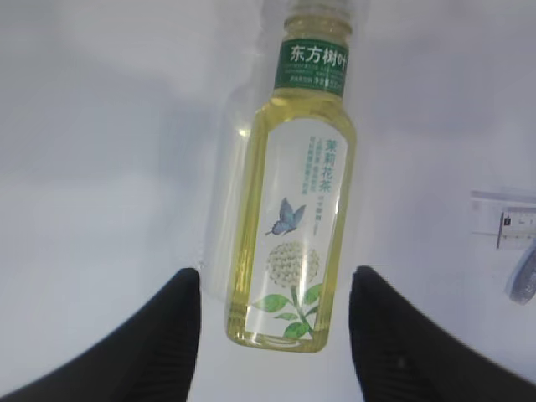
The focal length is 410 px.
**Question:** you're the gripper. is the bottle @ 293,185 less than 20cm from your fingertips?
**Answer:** Yes.

